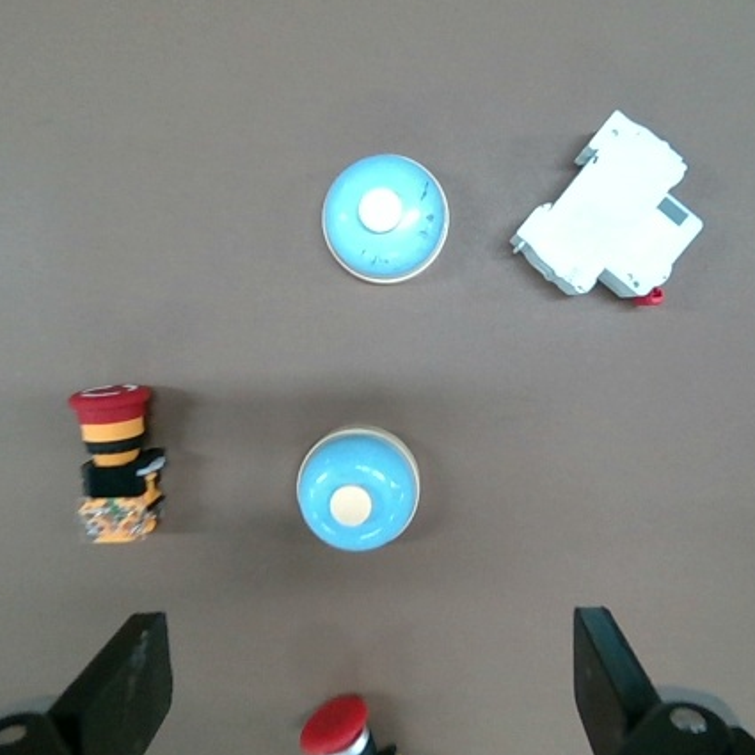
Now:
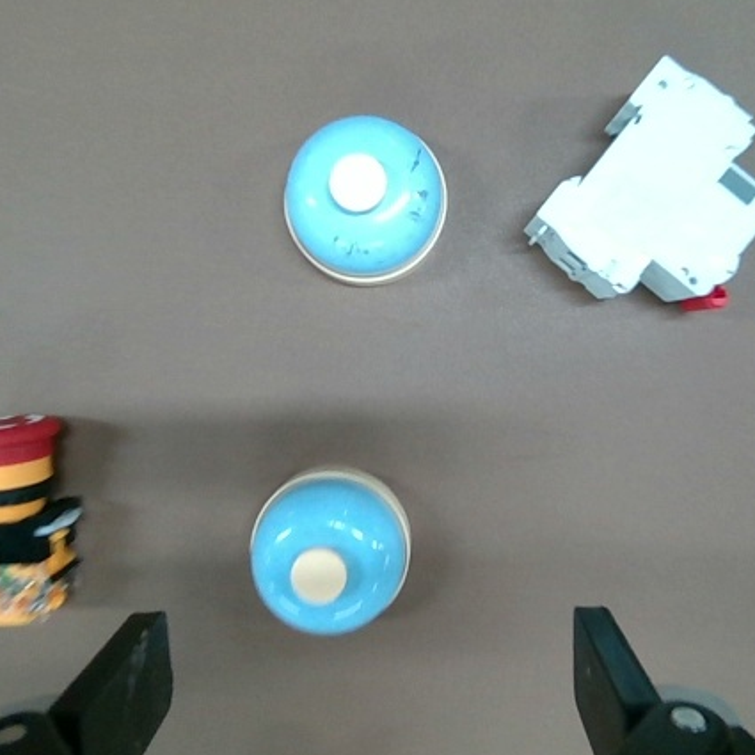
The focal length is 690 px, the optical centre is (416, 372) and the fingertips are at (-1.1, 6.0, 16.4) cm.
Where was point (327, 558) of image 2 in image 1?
[357, 493]
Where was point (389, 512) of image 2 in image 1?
[404, 460]
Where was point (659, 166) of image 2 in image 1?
[611, 195]
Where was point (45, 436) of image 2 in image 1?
[140, 401]
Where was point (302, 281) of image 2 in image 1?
[336, 281]
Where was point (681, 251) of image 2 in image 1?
[627, 261]
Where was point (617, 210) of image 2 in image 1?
[579, 229]
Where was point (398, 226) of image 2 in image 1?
[411, 242]
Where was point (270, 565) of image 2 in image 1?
[313, 499]
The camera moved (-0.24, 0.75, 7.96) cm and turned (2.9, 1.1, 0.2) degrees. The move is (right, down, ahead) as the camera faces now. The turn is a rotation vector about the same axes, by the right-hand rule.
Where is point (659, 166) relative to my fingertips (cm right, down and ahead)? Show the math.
In image 1: (611, 195)
Lens distortion: small
With the camera's turn undone = (611, 195) rotated by (-2.9, -1.1, -0.2) degrees = (594, 232)
Parallax in y = 232 - 166 = 66 px
Pixels from centre = 232 - 372 = -140 px
Depth = (focal length × move down - pixels from centre × move ahead) / parallax = (690 × 0.75 - (-140) × 7.96) / 66 = (517.5 - (-1114.4)) / 66 = 1631.9 / 66 = 24.7 cm
Right of the camera = (x - centre x) × depth / focal length = (659 - 416) × 24.7 / 690 = 8.7 cm
Down from the camera = (y - centre y) × depth / focal length = (166 - 372) × 24.7 / 690 = -7.4 cm
From the fingertips = (right, down, depth) - fingertips = (8.7, -7.4, 24.7) - (-1.1, 6.0, 16.4) = (9.8, -13.4, 8.3) cm
Between the fingers? no
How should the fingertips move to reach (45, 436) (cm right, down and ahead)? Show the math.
In image 1: (140, 401)
Lens distortion: small
With the camera's turn undone = (140, 401) rotated by (-2.9, -1.1, -0.2) degrees = (124, 437)
Parallax in x = 124 - 45 = 79 px
Pixels from centre = 124 - 416 = -292 px
Depth = (focal length × move right - pixels from centre × move ahead) / parallax = (690 × (-0.24) - (-292) × 7.96) / 79 = (-165.6 - (-2324.32)) / 79 = 2158.72 / 79 = 27.3 cm
Right of the camera ≈ -14.9 cm
Down from the camera ≈ 2.5 cm
From the fingertips = (right, down, depth) - fingertips = (-14.9, 2.5, 27.3) - (-1.1, 6.0, 16.4) = (-13.8, -3.5, 10.9) cm
Between the fingers? no
